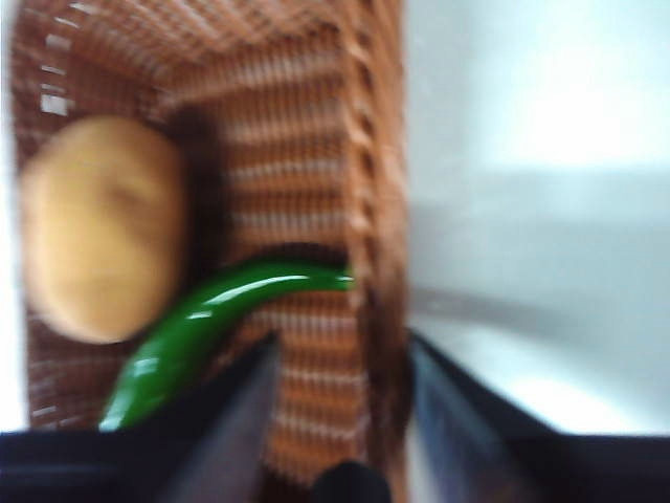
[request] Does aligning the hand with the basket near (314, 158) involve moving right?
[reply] no
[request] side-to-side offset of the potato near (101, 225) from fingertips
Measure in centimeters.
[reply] Looks like 8.7 cm left.
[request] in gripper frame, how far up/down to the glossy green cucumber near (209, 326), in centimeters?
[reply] Move the gripper 2.6 cm down.
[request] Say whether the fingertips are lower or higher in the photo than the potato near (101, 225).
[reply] The fingertips are lower in the photo.
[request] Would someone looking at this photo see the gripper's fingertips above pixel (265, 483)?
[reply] Yes.
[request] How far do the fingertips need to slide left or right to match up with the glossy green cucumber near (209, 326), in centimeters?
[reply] Best guess: 5.4 cm left.
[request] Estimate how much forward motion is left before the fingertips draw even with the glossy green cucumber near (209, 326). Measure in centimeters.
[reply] Something like 5.2 cm.
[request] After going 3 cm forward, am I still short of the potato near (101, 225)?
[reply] yes
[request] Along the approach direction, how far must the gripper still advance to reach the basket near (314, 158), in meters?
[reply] 0.077 m or so.
